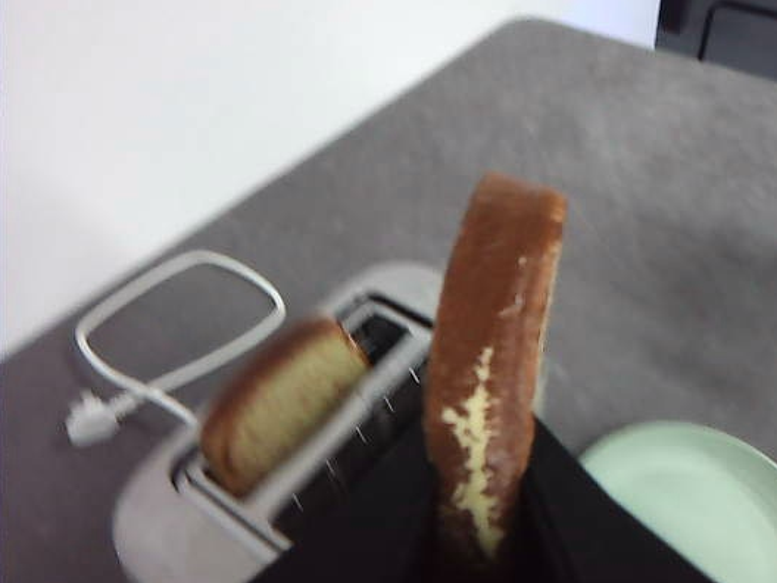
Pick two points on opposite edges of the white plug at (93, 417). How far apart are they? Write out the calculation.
True span: about 4.5 cm
Opposite edges: (72, 442), (106, 403)
Apparent span = sqrt((106 - 72)^2 + (442 - 403)^2) = 52 px
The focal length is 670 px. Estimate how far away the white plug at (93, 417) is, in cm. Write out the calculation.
Depth = focal length * true span / apparent span = 670 * 4.5 / 52 = 58.0 cm
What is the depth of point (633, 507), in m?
0.534
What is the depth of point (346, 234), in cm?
77.7
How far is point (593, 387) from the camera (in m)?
0.618
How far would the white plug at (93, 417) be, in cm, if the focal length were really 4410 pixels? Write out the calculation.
Depth = focal length * true span / apparent span = 4410 * 4.5 / 52 = 381.6 cm
